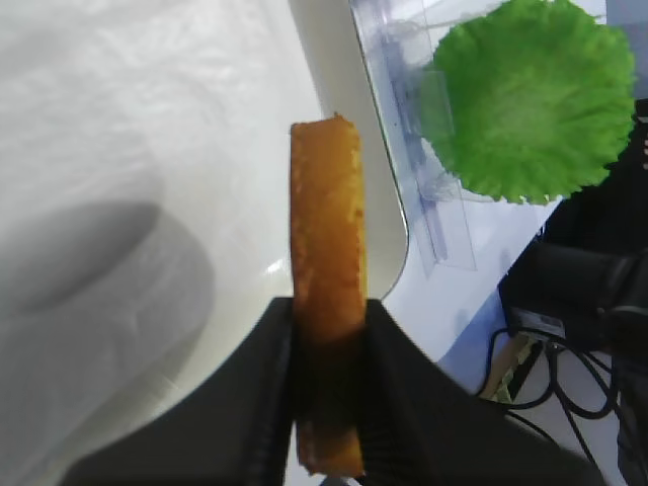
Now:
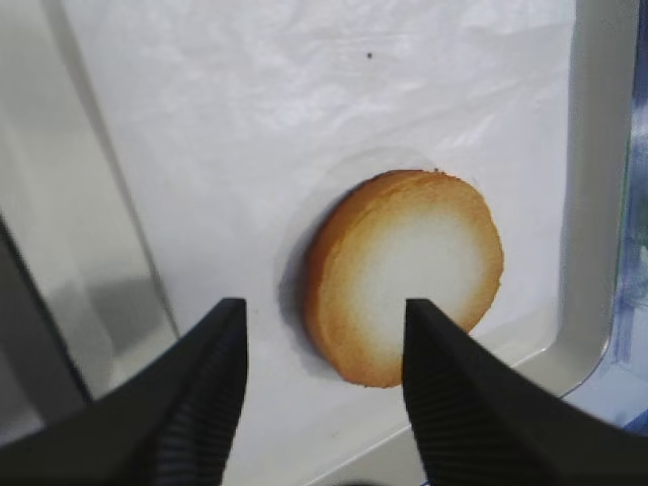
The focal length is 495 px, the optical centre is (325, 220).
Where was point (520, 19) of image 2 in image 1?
out of view
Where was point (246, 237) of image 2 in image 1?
out of view
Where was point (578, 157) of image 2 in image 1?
[315, 52]
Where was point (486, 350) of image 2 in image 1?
on the gripper
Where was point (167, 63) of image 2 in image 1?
out of view
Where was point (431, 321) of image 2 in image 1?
on the gripper
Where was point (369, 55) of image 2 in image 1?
out of view
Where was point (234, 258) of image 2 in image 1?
out of view
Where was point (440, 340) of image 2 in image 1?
on the gripper
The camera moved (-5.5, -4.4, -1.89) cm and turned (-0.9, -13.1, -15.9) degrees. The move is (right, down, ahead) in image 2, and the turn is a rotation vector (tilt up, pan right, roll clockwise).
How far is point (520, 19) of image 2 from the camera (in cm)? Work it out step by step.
Same point in image 1: out of view, so can't triangulate
Estimated depth ≈ 21.1 cm
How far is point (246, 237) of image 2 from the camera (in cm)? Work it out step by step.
Same point in image 1: out of view, so can't triangulate
Estimated depth ≈ 18.5 cm
